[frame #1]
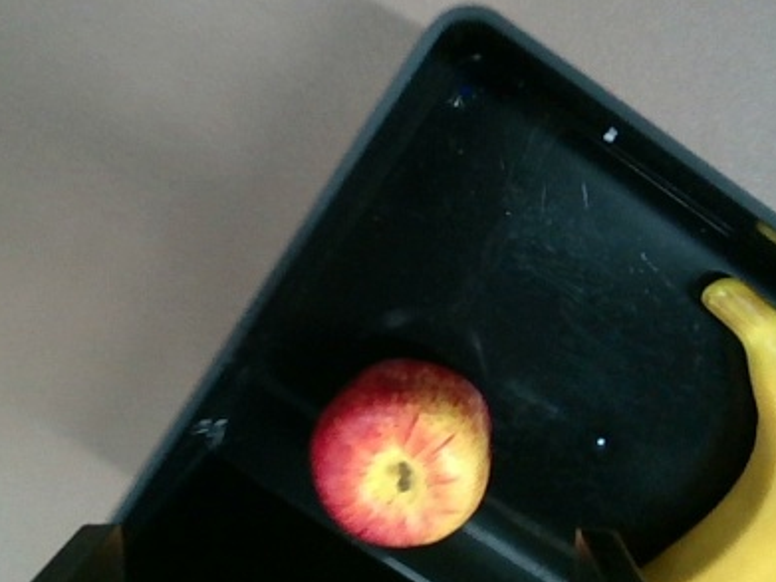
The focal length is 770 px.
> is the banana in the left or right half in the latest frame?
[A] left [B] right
B
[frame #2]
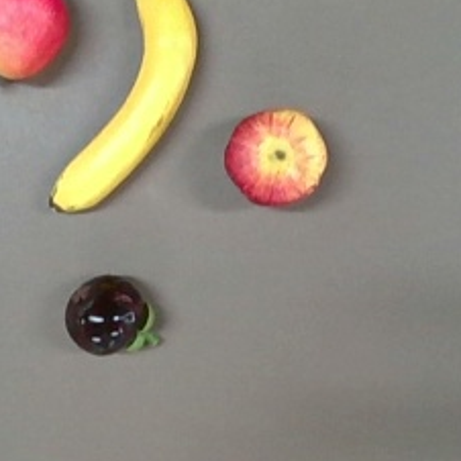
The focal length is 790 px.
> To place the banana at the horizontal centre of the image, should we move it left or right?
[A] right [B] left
A
